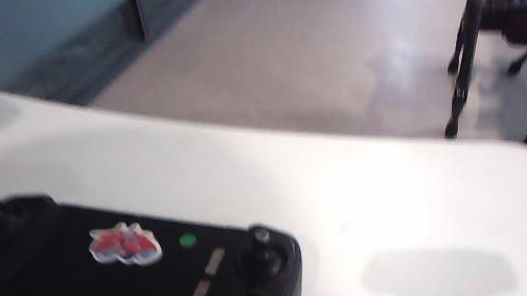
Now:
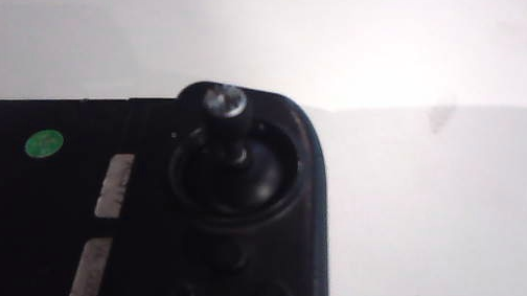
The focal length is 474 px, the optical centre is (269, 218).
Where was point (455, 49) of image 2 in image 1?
[358, 193]
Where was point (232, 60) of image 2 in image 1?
[244, 201]
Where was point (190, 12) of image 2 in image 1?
[221, 176]
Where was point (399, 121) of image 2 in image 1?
[329, 229]
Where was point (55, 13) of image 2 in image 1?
[148, 178]
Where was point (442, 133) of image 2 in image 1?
[350, 234]
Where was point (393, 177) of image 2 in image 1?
[325, 255]
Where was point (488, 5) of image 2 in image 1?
[377, 169]
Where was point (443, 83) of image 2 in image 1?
[351, 210]
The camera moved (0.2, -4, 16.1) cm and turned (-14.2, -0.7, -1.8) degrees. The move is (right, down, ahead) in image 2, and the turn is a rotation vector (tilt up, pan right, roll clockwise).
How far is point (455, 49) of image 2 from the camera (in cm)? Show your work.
In image 1: (358, 193)
Lens distortion: small
Corrected for the turn = (358, 193) rotated by (14.2, 0.7, 1.8) degrees = (371, 74)
Shift in x = 371 − 455 = -84 px
Pixels from centre = 371 − 269 = 102 px
Depth = (focal length × move right − pixels from centre × move ahead) ÷ shift = (474 × 0.2 − 102 × 16.1) ÷ (-84) = (94.8 − 1642.2) ÷ (-84) = -1547.4 ÷ (-84) = 18.4 cm
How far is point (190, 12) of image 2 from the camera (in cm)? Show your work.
In image 1: (221, 176)
Lens distortion: small
Corrected for the turn = (221, 176) rotated by (14.2, 0.7, 1.8) degrees = (228, 51)
Shift in y = 51 − 12 = 39 px
Pixels from centre = 51 − 218 = -167 px
Depth = (focal length × move down − pixels from centre × move ahead) ÷ shift = (474 × (-4) − (-167) × 16.1) ÷ 39 = (-1896 − (-2688.7)) ÷ 39 = 792.7 ÷ 39 = 20.3 cm
